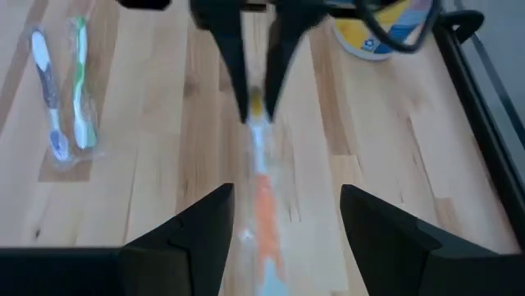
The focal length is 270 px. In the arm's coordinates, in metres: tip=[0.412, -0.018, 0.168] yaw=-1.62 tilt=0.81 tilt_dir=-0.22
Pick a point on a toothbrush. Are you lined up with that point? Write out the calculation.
Toothbrush: at (59, 144)
Where the gripper would land if lowered vertically: (243, 241)
Error right in the picture ≈ -0.195 m
Error up in the picture ≈ 0.091 m
Picture right, in the arm's axes = (cos(yaw), sin(yaw)) = (cos(-1.62), sin(-1.62)) = (-0.049, -0.999)
Picture up, in the arm's axes = (-sin(yaw), cos(yaw)) = (0.999, -0.049)
Move = error right × picture right + error up × picture up = -0.195 × (-0.049, -0.999) + 0.091 × (0.999, -0.049) = (0.100, 0.190) m
New position = tip + move = (0.412, -0.018) + (0.100, 0.190) = (0.512, 0.172) m
Length of the move = √(0.100² + 0.190²) = 0.215 m
Lined up (within 0.02 m)? 0.215 ≥ 0.02, so no
